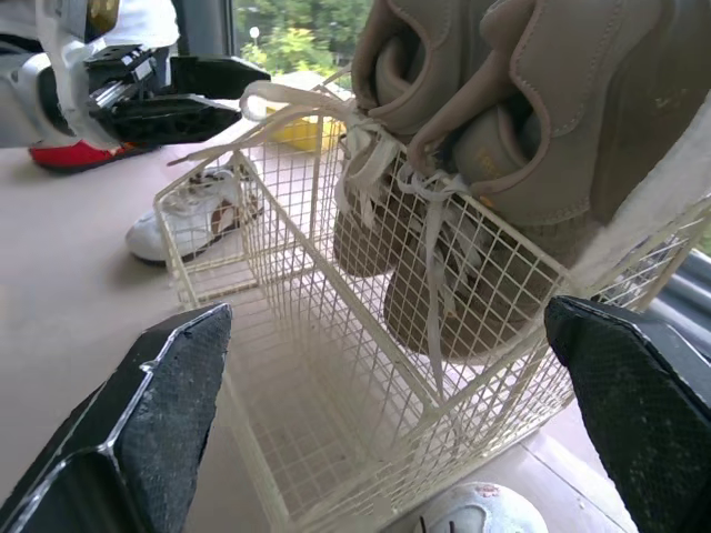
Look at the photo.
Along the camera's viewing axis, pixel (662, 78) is 14 cm out.
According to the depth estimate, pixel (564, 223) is 18 cm from the camera.
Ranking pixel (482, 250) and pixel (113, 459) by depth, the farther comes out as pixel (482, 250).
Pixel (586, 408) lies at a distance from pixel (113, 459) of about 8 cm.
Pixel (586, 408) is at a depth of 9 cm.
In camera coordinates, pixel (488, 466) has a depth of 29 cm.
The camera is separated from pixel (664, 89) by 14 cm.
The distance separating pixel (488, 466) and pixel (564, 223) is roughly 18 cm.
